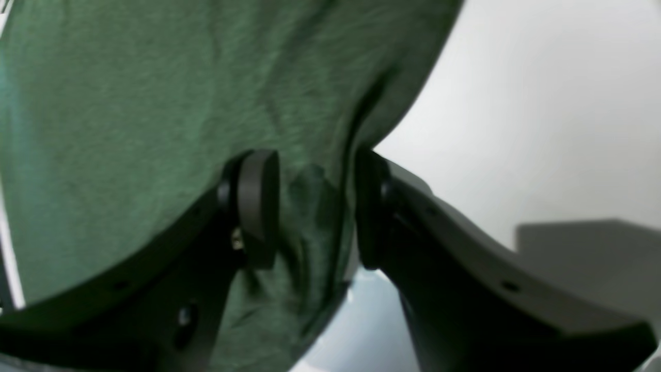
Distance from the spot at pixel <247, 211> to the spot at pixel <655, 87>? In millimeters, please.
roughly 124mm
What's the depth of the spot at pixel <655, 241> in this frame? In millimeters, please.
I'd estimate 82mm.
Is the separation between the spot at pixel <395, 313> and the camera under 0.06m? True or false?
false
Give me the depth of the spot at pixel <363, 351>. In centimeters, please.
It's 12.6cm away.
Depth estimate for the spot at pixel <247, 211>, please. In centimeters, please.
The camera is 8.4cm from the spot at pixel <247, 211>.
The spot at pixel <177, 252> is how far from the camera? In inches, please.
It's 2.6in away.
